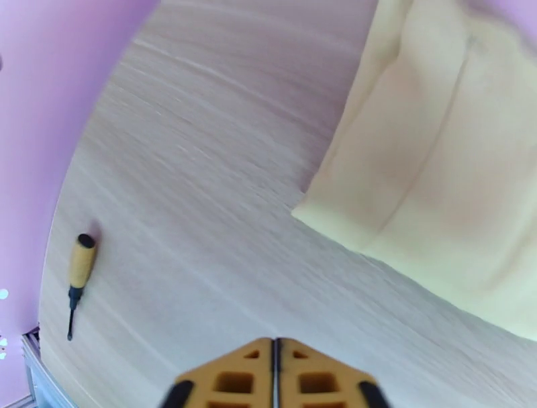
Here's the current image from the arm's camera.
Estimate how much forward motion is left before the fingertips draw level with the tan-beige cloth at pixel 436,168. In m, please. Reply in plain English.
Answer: Only counting the approach direction, the tan-beige cloth at pixel 436,168 is forward of the fingertip plane by 0.057 meters.
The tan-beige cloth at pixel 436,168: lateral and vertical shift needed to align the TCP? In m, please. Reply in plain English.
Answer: The sideways and vertical offset from the gripper's axis to the tan-beige cloth at pixel 436,168 is 0.078 meters to the right and 0.047 meters up.
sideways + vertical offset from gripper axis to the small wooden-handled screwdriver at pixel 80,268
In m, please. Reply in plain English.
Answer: To center the small wooden-handled screwdriver at pixel 80,268 on the tool axis, the gripper moves 0.176 meters to the left and 0.057 meters down.
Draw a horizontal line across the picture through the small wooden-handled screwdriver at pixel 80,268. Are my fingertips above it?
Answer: No.
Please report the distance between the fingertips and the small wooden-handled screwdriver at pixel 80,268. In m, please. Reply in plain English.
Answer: Distance from the claw tips to the small wooden-handled screwdriver at pixel 80,268 is estimated at 0.211 meters.
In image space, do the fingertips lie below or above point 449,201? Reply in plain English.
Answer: The fingertips appear below point 449,201 in the shot.
